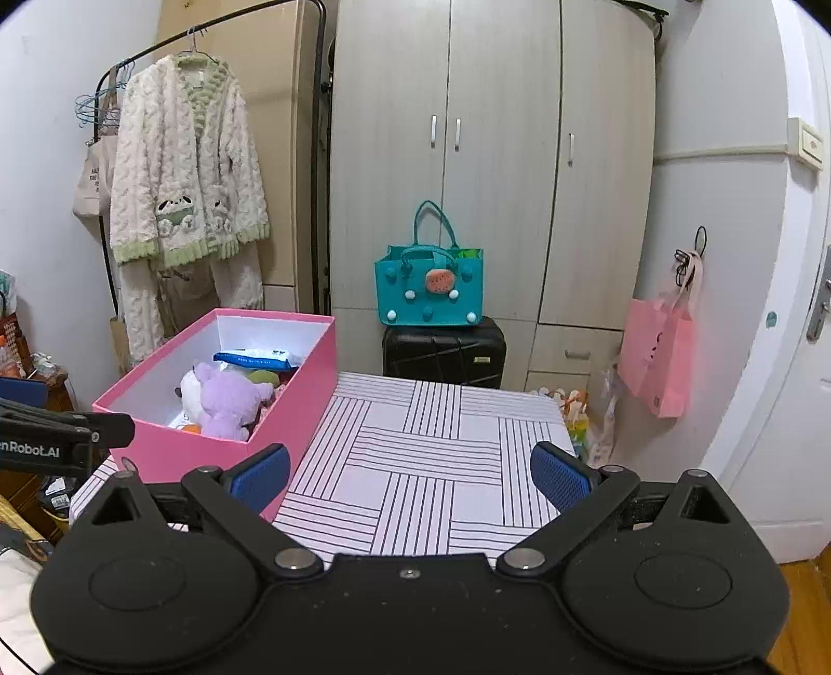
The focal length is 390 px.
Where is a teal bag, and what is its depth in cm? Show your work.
Pixel: (425, 284)
Opposite edges: (375, 262), (483, 263)
Span in pixels = √((483 - 375)² + (263 - 262)²) = 108 px
Physical span ≈ 29.3 cm
Distance = focal length · physical span / span in pixels = 390 · 29.3 / 108 = 105.8 cm
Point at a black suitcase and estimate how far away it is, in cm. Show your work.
Pixel: (463, 354)
Opposite edges: (383, 341), (505, 354)
Span in pixels = √((505 - 383)² + (354 - 341)²) = 123 px
Physical span ≈ 35.2 cm
Distance = focal length · physical span / span in pixels = 390 · 35.2 / 123 = 111.6 cm
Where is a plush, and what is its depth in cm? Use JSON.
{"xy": [232, 399], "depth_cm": 41.3}
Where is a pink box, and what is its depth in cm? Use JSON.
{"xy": [162, 453], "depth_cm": 30.7}
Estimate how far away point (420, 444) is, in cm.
47.7
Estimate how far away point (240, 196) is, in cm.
108.5
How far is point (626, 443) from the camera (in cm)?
114.5
